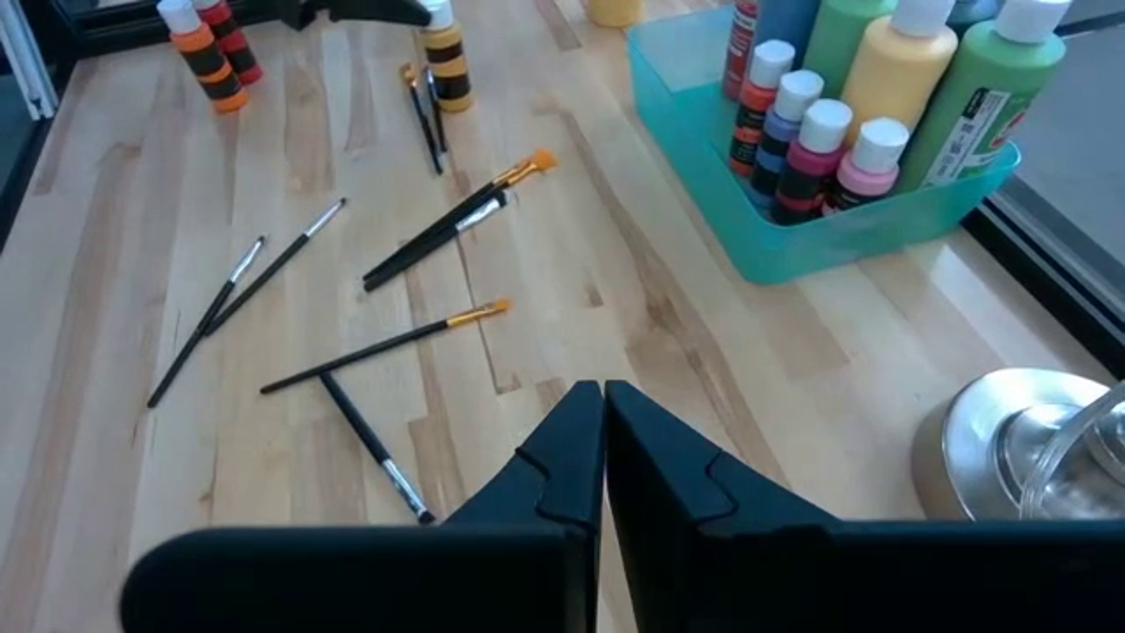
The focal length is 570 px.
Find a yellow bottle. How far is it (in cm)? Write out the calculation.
Location: (907, 44)
Edge pixels: (857, 52), (934, 87)
Apparent size = √((934 - 857)² + (87 - 52)²) = 85 px
Real size ≈ 4.8 cm
Depth = focal length · real size / apparent size = 570 · 4.8 / 85 = 32.2 cm
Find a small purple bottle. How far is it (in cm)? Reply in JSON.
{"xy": [802, 85], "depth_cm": 36.2}
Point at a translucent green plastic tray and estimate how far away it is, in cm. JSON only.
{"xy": [677, 44], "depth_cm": 49.1}
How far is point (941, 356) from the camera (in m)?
0.355
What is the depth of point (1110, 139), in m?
1.645
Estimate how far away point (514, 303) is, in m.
0.398
